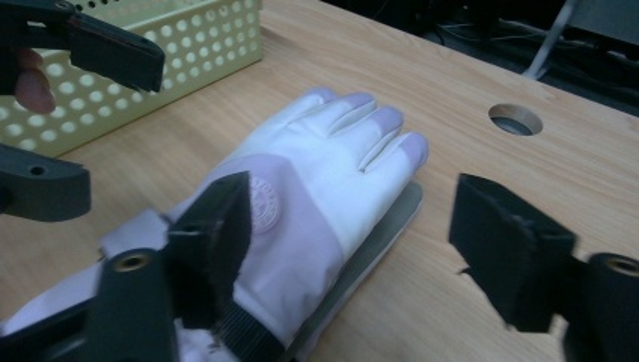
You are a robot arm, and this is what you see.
distance from camera to the glove at (332, 159), in centimeters? Digits only.
18.0
Compare the depth of the point at (115, 315) and the point at (249, 332). Which is farther?
point at (249, 332)
what depth is the point at (309, 169) at
(Unit: centimeters) Digits only.
17.6
Would you say the point at (457, 159) or the point at (107, 44) is farther from the camera?
point at (457, 159)
What's the depth to the point at (74, 27), in centimeters? Digits only.
14.7
What's the distance from my viewpoint to the point at (424, 76), in centimeters? Digits only.
36.7
